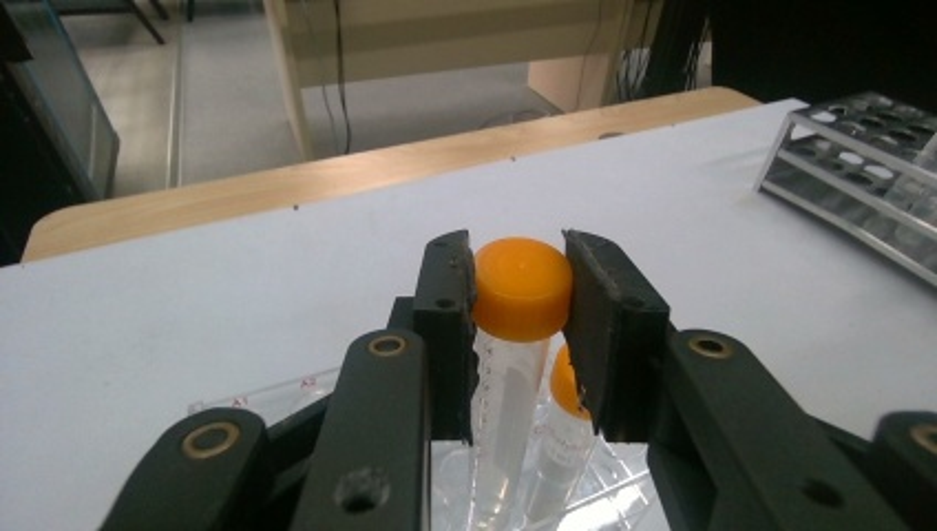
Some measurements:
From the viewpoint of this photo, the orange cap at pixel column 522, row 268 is 98 mm away.
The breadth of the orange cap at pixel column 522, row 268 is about 18 mm.
